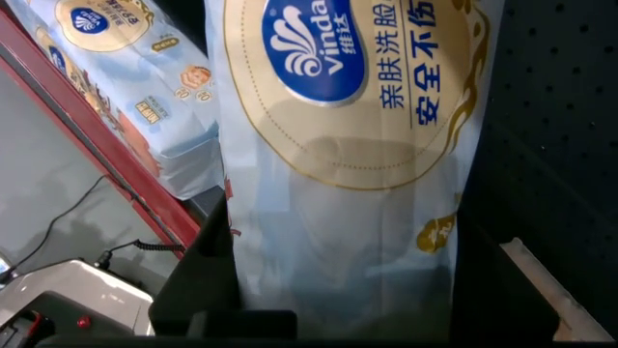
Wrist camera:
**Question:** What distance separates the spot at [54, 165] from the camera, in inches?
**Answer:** Somewhere near 44.6 inches.

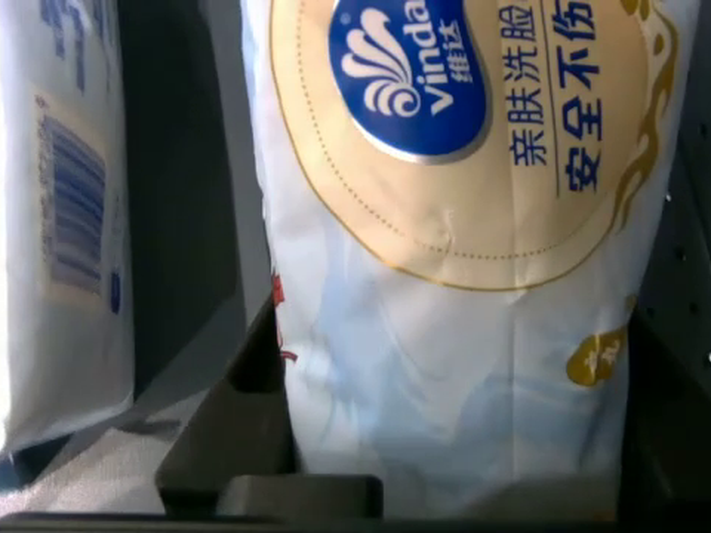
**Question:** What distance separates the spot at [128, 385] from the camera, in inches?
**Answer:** Somewhere near 5.9 inches.

